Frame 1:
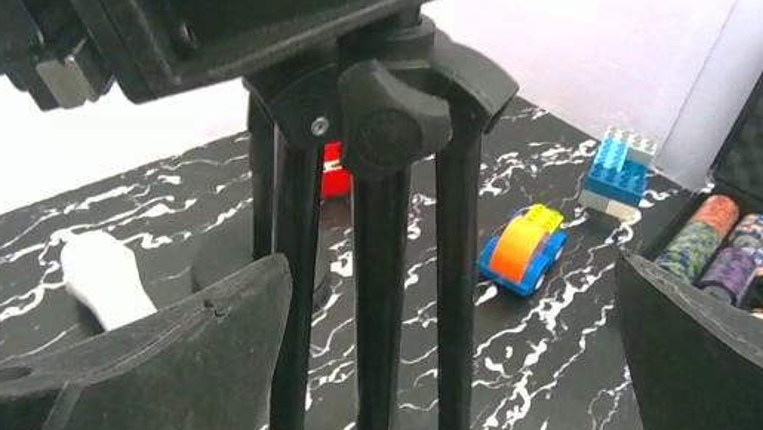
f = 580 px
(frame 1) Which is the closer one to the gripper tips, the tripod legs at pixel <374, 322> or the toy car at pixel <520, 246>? That's the tripod legs.
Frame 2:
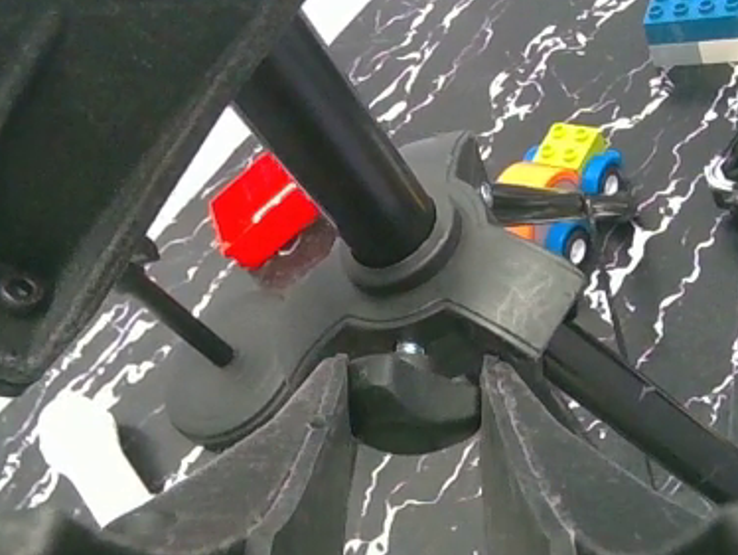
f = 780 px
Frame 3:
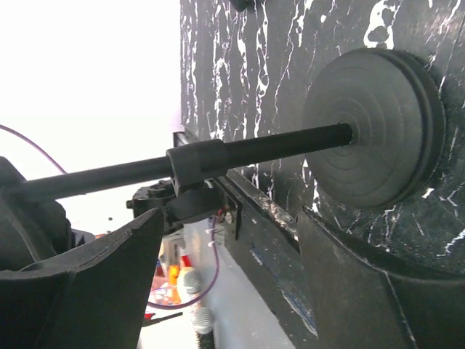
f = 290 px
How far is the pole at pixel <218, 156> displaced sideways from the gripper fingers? 0.7 cm left or so.
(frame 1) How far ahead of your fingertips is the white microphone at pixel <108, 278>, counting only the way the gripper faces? 14.9 cm ahead.
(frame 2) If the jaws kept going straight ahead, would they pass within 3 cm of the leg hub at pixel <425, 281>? yes
